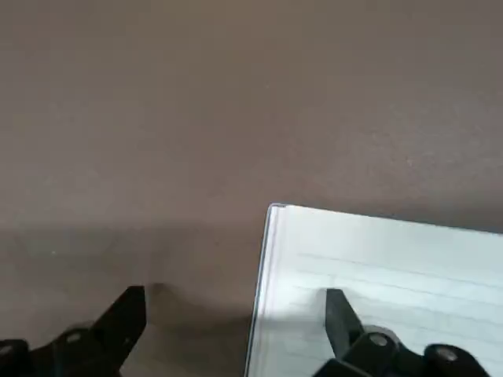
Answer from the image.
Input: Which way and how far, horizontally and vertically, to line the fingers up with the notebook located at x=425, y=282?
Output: Right by 8.8 centimeters, then up by 1.1 centimeters
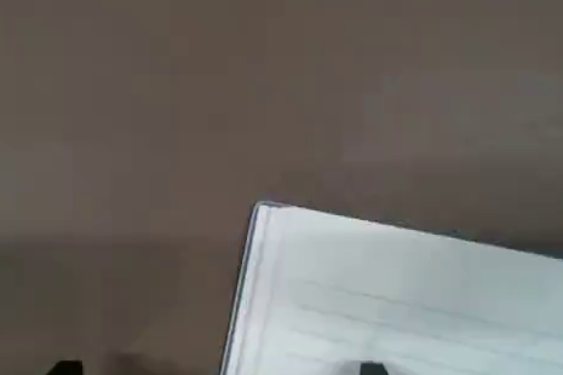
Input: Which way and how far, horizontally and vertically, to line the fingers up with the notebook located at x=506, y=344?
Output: Right by 9.2 centimeters, then up by 1.0 centimeters
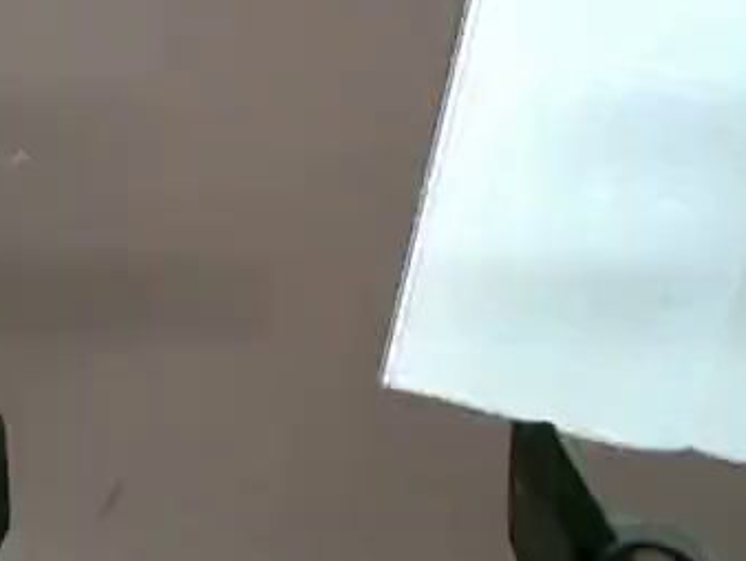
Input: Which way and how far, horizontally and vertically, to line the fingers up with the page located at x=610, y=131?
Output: Right by 13.5 centimeters, then up by 3.3 centimeters
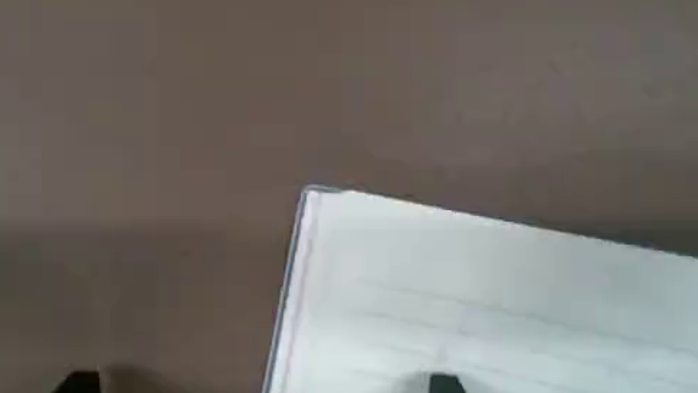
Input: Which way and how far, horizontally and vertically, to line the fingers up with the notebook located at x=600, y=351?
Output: Right by 8.8 centimeters, then up by 1.2 centimeters
